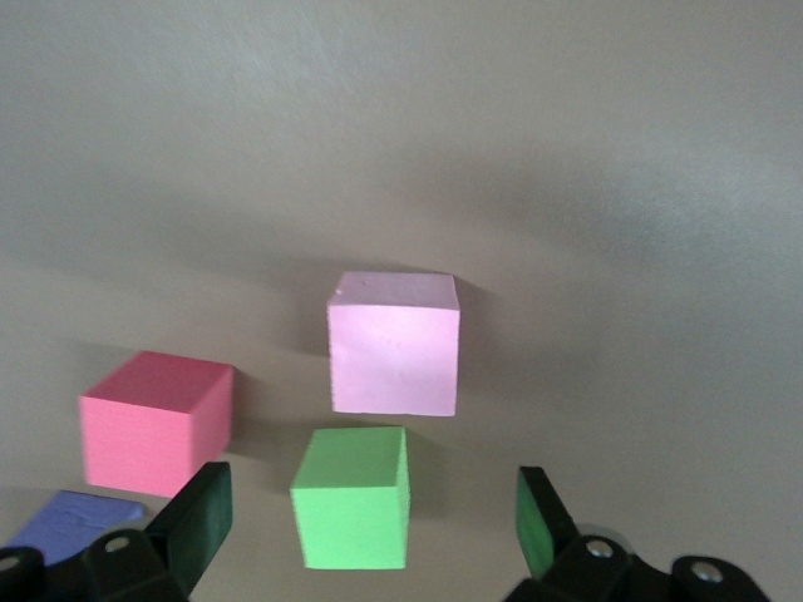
If I stand where the camera is, which way do I move my hand to go from the green block at (349, 492) to the purple block at (73, 519), right or left? Answer in JSON. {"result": "left"}
Someone sharing the camera's viewpoint is told to glance toward the purple block at (73, 519). With 12 o'clock straight ahead, should they glance nearer 9 o'clock or 3 o'clock? Answer in JSON. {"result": "9 o'clock"}
If you stood facing the lens, would the pink block at (157, 419) be on your right compared to the green block at (349, 492)? Answer in JSON. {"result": "yes"}
